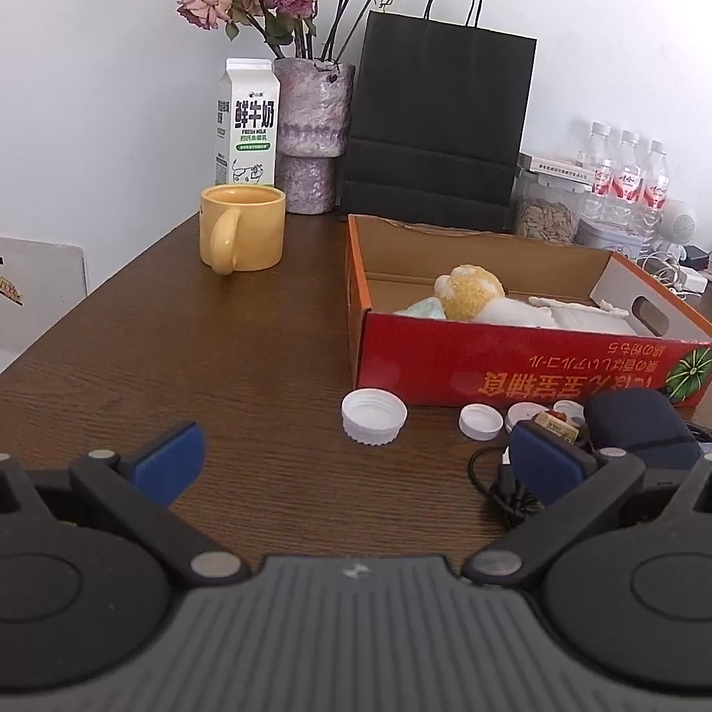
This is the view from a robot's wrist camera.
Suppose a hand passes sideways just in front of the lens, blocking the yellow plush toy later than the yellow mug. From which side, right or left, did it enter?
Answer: left
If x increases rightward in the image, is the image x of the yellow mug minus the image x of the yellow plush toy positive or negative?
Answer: negative
